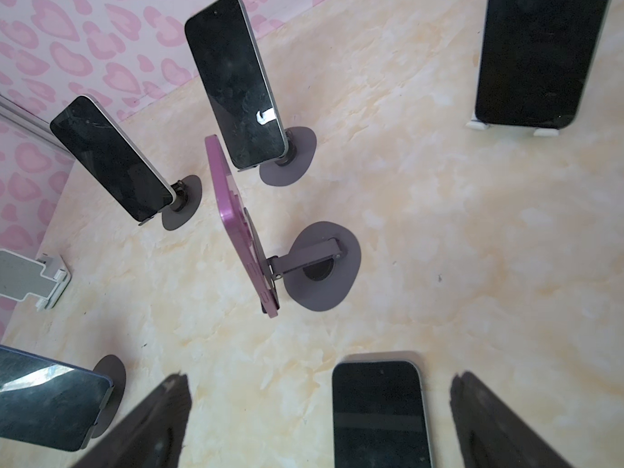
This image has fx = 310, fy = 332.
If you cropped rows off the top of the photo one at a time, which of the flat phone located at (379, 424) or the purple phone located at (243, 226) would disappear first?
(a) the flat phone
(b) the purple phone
(b) the purple phone
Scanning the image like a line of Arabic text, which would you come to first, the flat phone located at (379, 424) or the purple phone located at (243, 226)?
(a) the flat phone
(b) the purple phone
(a) the flat phone
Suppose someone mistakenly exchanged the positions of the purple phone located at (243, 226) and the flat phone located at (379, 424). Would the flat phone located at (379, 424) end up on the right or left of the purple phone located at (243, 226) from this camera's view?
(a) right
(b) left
(b) left
